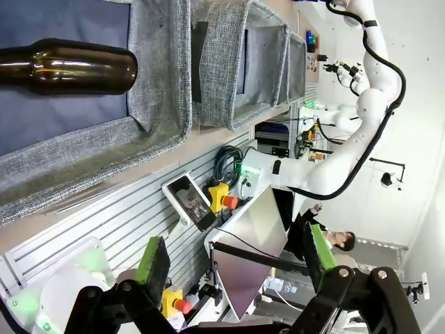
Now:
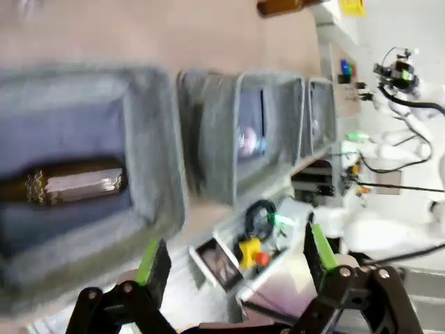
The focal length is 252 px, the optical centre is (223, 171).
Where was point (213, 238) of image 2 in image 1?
[185, 176]
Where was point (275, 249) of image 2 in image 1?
[239, 197]
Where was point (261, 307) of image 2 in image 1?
[233, 250]
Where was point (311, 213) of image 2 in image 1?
[277, 160]
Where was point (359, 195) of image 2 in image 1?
[313, 160]
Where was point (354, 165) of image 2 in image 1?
[310, 131]
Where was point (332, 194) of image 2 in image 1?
[288, 156]
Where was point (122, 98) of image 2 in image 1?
[131, 3]
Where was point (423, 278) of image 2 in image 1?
[371, 249]
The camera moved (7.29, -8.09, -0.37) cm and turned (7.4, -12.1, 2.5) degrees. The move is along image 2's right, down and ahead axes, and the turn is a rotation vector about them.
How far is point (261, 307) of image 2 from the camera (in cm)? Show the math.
Same point in image 1: (233, 250)
Lens distortion: too large to triangulate
Depth: about 62.8 cm
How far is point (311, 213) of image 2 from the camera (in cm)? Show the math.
Same point in image 1: (277, 160)
Lens distortion: too large to triangulate
Depth: about 88.2 cm
